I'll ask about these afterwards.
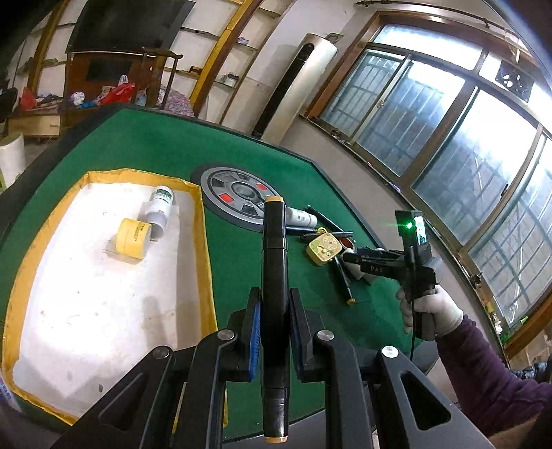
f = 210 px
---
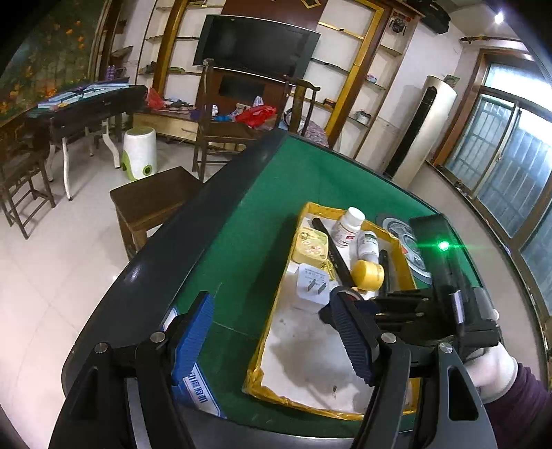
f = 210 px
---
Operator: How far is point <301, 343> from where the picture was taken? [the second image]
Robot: I'd estimate 7.6 inches.
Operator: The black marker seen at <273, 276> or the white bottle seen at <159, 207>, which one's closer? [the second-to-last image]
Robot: The nearer one is the black marker.
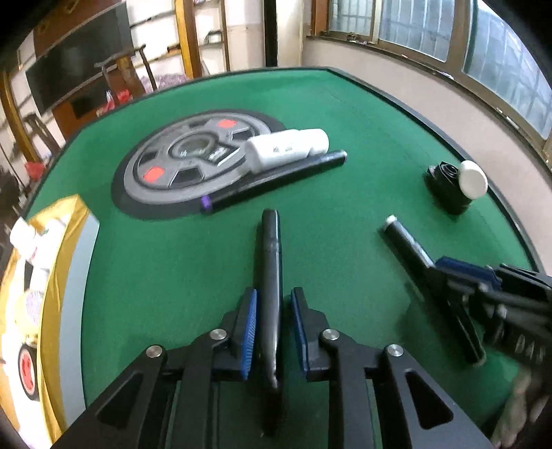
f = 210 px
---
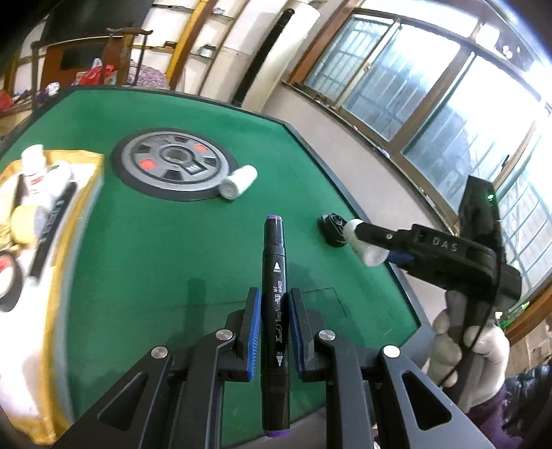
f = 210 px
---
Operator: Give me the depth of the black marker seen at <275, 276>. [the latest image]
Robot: Somewhere near 4.8 inches.
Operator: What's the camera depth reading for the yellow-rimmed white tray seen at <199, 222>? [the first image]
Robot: 9.7 inches from the camera.
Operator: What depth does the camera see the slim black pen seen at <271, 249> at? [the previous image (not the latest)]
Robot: The camera is 5.4 inches from the slim black pen seen at <271, 249>.
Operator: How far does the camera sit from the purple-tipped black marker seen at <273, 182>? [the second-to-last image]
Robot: 6.9 inches from the camera.
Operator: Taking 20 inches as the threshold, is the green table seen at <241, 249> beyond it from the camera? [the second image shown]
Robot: No
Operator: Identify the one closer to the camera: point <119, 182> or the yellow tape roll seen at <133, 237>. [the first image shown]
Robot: Pretty sure it's the yellow tape roll seen at <133, 237>.
